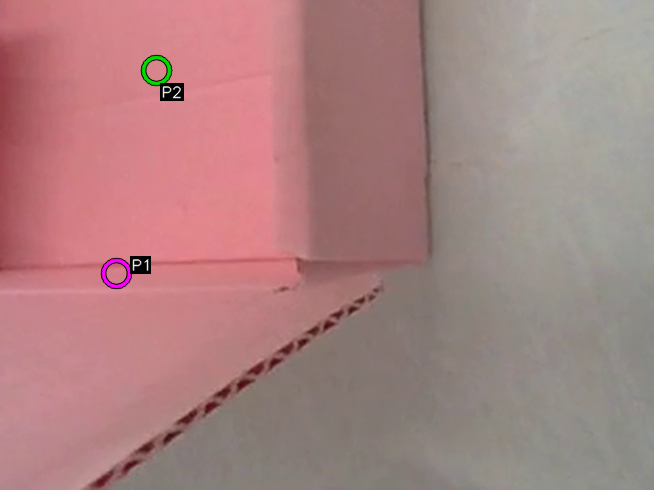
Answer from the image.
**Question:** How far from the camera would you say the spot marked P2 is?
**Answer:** The range from the camera to the spot marked P2 is 207 millimetres.

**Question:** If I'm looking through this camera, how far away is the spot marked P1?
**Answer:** The distance between the lens and the spot marked P1 is 189 millimetres.

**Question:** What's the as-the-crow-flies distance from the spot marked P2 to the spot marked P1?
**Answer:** The direct distance between the spot marked P2 and the spot marked P1 works out to 53 millimetres.

